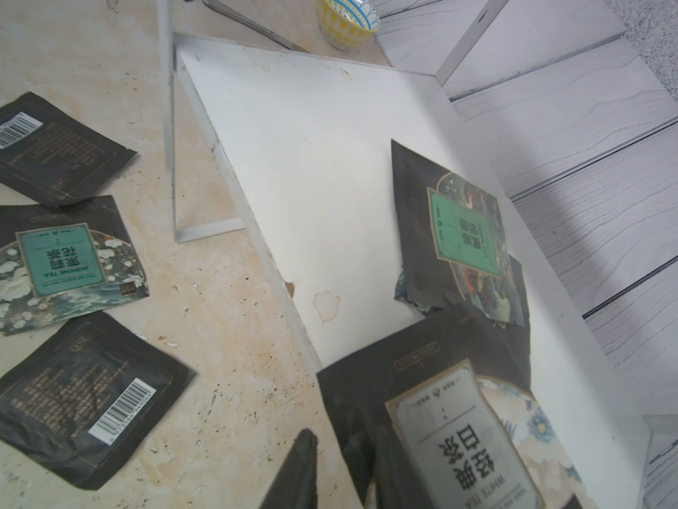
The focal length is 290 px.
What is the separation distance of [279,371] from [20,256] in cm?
19.4

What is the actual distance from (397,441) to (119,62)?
400mm

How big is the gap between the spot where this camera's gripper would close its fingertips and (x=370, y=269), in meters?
0.06

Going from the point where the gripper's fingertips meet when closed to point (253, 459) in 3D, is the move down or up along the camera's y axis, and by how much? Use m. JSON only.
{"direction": "down", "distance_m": 0.087}

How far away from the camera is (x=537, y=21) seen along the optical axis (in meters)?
0.41

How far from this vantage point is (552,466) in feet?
0.38

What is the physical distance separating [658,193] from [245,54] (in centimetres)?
49.0

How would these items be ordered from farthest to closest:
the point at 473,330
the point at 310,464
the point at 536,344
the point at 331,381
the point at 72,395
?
the point at 72,395, the point at 536,344, the point at 473,330, the point at 331,381, the point at 310,464

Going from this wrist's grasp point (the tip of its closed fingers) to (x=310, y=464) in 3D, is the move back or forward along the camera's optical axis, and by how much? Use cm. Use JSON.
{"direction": "back", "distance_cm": 1.9}

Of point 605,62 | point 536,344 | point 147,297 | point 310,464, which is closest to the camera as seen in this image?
point 310,464

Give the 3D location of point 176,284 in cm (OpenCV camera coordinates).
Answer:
(-13.3, 2.4, 23.8)

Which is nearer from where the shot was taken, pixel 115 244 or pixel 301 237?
pixel 301 237

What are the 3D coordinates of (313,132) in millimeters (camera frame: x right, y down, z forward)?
(-12, -54, 142)

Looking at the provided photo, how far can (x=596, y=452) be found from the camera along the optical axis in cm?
13.5

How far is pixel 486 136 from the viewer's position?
1.575 feet

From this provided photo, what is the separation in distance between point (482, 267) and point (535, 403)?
0.203 feet

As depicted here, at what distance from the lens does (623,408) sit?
0.533 ft

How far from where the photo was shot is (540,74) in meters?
0.42

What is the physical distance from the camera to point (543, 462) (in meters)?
0.11

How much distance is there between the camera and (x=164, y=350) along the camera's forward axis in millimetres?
215

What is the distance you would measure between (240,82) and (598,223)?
0.48 m

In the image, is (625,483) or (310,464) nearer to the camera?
(310,464)

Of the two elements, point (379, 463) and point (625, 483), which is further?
point (625, 483)

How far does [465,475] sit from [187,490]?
187 mm

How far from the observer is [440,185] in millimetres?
159

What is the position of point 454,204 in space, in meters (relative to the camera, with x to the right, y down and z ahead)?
(0.064, -0.025, 0.157)

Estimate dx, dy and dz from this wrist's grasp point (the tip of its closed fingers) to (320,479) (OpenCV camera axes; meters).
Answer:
(-0.019, 0.113, 0.129)
